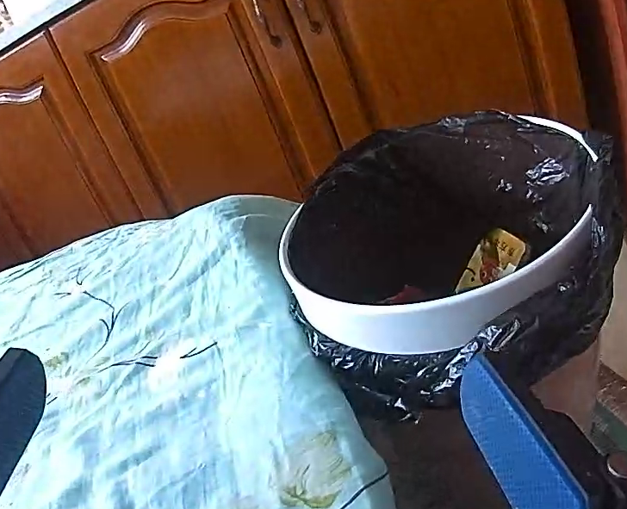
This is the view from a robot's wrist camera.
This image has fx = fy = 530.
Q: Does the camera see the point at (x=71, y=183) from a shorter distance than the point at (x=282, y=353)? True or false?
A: false
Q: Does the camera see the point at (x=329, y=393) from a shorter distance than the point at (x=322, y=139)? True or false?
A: true
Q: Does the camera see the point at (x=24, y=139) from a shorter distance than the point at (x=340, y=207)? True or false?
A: false
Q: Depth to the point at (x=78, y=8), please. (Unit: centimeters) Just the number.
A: 84.6
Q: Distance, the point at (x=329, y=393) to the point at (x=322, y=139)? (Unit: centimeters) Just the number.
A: 73.8
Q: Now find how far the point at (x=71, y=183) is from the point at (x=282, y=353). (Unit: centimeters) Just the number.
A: 97.5
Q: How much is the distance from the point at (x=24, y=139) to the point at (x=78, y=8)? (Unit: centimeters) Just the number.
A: 35.3
